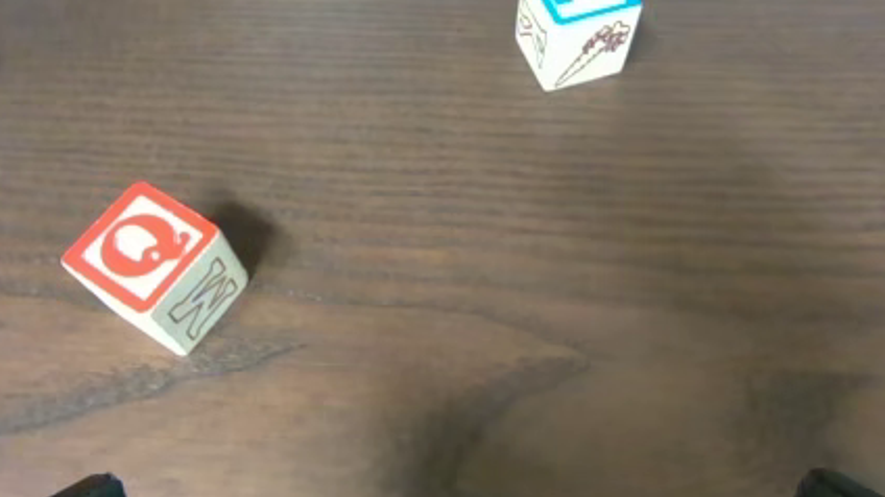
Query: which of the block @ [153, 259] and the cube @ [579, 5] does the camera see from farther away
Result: The cube, I'd say.
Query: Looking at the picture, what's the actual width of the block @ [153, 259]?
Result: Around 0.041 meters, I'd say.
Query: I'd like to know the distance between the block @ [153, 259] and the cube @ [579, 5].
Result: It comes to 0.144 meters.
